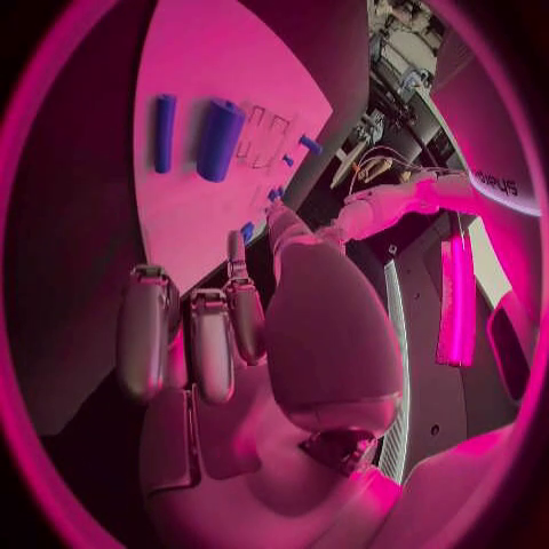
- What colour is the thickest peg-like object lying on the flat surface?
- It is blue.
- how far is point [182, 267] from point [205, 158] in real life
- 178 mm
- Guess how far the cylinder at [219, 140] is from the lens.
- 108 mm
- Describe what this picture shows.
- A wide-angle view under pink light shows a robot hand with metallic fingers near a pale surface holding several cylinders of different sizes, with another robotic arm and some cluttered equipment in the background.
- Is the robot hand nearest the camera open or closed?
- The hand looks partly open, with its fingers spread out rather than closed into a fist.
